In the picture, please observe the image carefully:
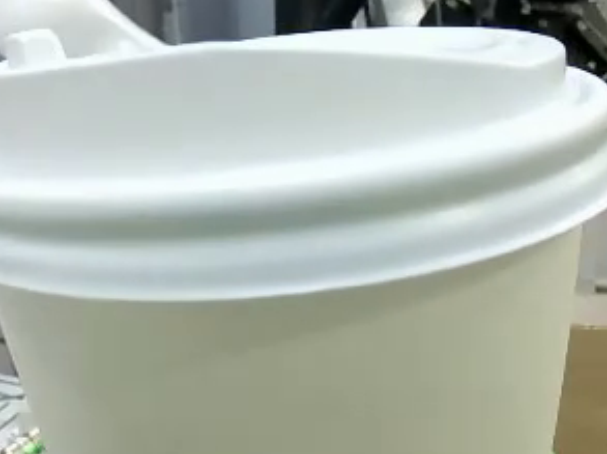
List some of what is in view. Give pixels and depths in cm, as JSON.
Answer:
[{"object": "cup", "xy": [282, 347], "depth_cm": 6.6}]

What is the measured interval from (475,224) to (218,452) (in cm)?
3.3

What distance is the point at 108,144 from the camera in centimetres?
6.5

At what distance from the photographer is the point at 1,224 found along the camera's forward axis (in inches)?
2.65

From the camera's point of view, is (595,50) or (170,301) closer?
(170,301)

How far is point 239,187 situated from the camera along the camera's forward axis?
0.060 meters

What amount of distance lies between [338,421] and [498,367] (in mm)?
18

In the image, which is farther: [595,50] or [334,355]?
[595,50]

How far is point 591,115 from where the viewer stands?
0.237 feet

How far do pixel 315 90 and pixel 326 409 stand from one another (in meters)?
0.029

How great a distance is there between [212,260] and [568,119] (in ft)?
0.121

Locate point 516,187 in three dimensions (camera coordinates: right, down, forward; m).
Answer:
(0.019, -0.004, 0.066)

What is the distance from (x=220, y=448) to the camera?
0.232 ft

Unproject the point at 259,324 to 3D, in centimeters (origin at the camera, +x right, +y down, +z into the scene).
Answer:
(-0.4, 0.8, 6.5)

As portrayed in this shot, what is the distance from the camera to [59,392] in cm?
7.6

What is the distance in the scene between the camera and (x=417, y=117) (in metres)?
0.064

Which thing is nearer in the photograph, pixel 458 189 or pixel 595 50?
pixel 458 189

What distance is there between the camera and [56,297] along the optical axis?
2.70 inches
